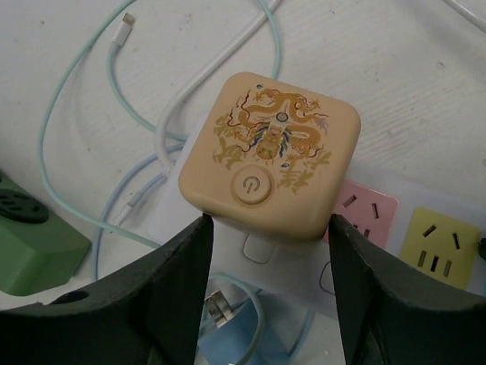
Question: With only the camera's flash as light, would the beige cube plug receive more flash light than the white power strip?
Answer: Yes.

Question: Which statement about distance from the camera is false: the white power strip is nearer or the beige cube plug is nearer?
Answer: The white power strip is nearer.

